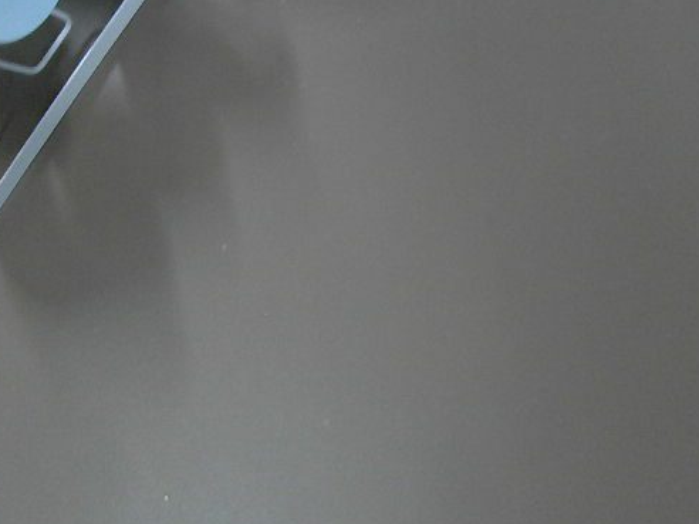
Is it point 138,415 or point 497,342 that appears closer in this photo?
point 497,342

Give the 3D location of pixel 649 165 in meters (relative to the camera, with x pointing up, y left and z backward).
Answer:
(0.052, -0.162, -0.351)

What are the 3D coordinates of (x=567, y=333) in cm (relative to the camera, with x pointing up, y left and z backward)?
(-4.0, -12.1, -36.6)

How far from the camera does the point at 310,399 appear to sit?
0.401m

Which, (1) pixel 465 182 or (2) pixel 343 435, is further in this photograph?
(2) pixel 343 435

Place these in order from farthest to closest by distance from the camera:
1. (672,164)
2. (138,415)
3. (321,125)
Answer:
(138,415), (321,125), (672,164)

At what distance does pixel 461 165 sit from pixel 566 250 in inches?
2.97

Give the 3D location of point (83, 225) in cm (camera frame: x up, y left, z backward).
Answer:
(2.4, 17.1, -43.0)

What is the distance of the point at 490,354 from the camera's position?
1.233ft

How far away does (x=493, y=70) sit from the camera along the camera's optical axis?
1.205 feet

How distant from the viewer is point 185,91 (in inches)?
16.13

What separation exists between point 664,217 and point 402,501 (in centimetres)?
21.9

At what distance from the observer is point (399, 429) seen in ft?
1.279

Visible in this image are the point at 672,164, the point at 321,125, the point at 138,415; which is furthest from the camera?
the point at 138,415

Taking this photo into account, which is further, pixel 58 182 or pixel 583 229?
pixel 58 182

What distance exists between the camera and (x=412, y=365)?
1.268 ft

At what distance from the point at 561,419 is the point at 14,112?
0.390m

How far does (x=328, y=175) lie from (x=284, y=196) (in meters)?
0.030

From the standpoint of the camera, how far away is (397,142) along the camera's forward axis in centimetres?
38.1

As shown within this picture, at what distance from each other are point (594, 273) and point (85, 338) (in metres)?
0.317

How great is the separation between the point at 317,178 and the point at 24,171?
197 millimetres

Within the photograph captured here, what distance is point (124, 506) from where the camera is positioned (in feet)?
1.423

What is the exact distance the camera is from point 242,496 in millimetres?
415
